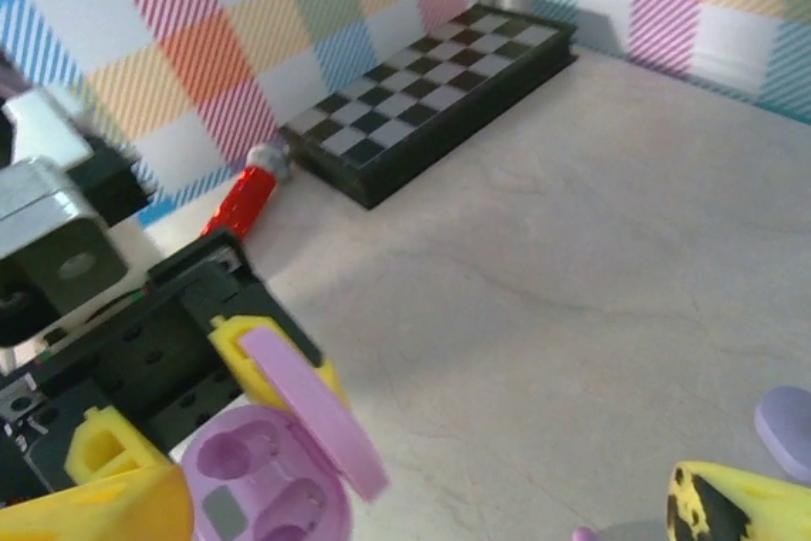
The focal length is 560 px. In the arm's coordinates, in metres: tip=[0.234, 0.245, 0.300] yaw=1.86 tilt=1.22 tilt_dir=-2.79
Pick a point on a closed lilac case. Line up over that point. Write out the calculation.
Closed lilac case: at (806, 433)
Spot straight below the gripper: below the picture
Error right in the picture ≈ 0.187 m
Error up in the picture ≈ 0.124 m
Picture right, in the arm's axes = (cos(yaw), sin(yaw)) = (cos(1.86), sin(1.86)) = (-0.285, 0.958)
Picture up, in the arm's axes = (-sin(yaw), cos(yaw)) = (-0.958, -0.285)
Move = error right × picture right + error up × picture up = 0.187 × (-0.285, 0.958) + 0.124 × (-0.958, -0.285) = (-0.172, 0.144) m
New position = tip + move = (0.234, 0.245) + (-0.172, 0.144) = (0.062, 0.389) m
Distance to move = √((-0.172)² + 0.144²) = 0.224 m
Lined up before moving (within 0.02 m)? 0.224 ≥ 0.02, so no
